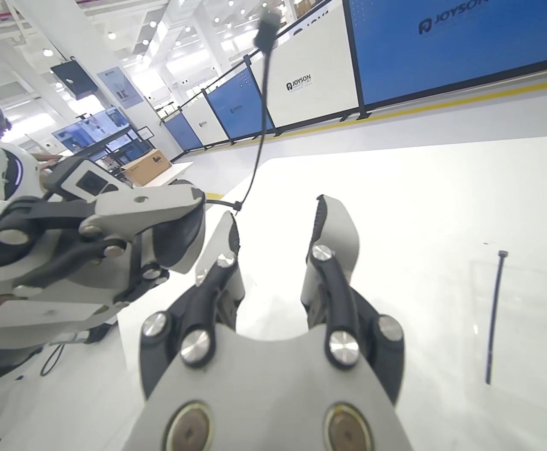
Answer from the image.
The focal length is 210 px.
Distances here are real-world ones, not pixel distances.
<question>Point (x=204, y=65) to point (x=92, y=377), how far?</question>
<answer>Close to 6.28 meters.</answer>
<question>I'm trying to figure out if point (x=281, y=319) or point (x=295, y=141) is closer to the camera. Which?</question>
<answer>Point (x=281, y=319) is in front.</answer>
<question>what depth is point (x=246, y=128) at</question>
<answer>The camera is 3.22 meters from point (x=246, y=128).</answer>
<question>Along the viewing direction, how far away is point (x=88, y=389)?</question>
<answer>Around 1.17 meters.</answer>
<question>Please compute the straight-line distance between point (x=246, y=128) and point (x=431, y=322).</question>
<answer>Looks like 3.49 meters.</answer>
